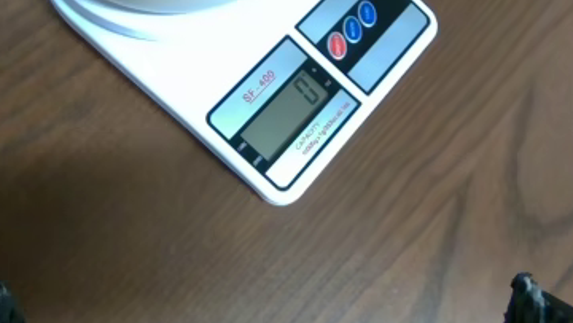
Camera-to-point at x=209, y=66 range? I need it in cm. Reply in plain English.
Roughly 26.3 centimeters from the viewpoint.

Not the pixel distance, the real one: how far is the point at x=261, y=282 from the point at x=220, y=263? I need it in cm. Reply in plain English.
Around 2.3 centimeters.

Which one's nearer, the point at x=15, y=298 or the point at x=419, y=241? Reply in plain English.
The point at x=15, y=298 is in front.

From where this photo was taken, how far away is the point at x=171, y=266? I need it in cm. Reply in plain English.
I'd estimate 25.4 centimeters.

